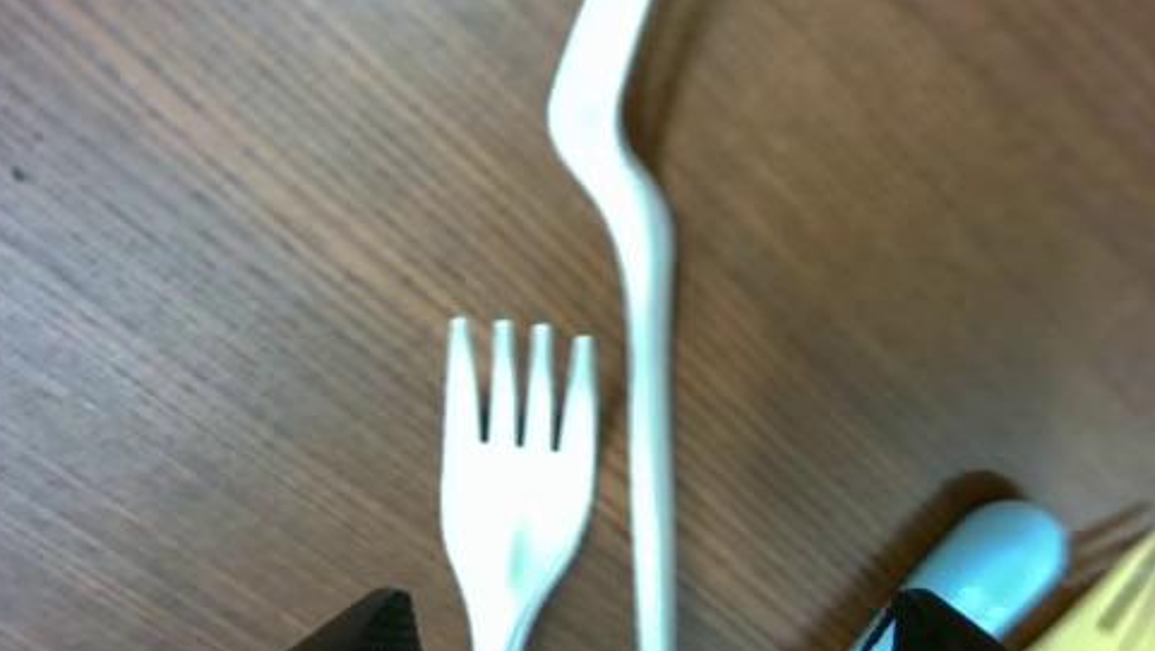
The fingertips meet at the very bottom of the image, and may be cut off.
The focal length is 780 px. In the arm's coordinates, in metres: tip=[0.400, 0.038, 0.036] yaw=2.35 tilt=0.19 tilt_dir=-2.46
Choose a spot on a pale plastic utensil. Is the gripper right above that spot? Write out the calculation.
Pale plastic utensil: at (517, 479)
Spot straight below the gripper: (649, 463)
Offset right in the picture ~ -0.024 m
Offset up in the picture ~ -0.003 m
Picture right, in the arm's axes = (cos(yaw), sin(yaw)) = (cos(2.35), sin(2.35)) = (-0.703, 0.711)
Picture up, in the arm's axes = (-sin(yaw), cos(yaw)) = (-0.711, -0.703)
Move = offset right * picture right + offset up * picture up = -0.024 * (-0.703, 0.711) + (-0.003) * (-0.711, -0.703) = (0.019, -0.015) m
New position = tip + move = (0.400, 0.038) + (0.019, -0.015) = (0.419, 0.023) m
Distance to move = sqrt(0.019**2 + (-0.015)**2) = 0.024 m
Lined up (within 0.02 m)? 0.024 >= 0.02, so no
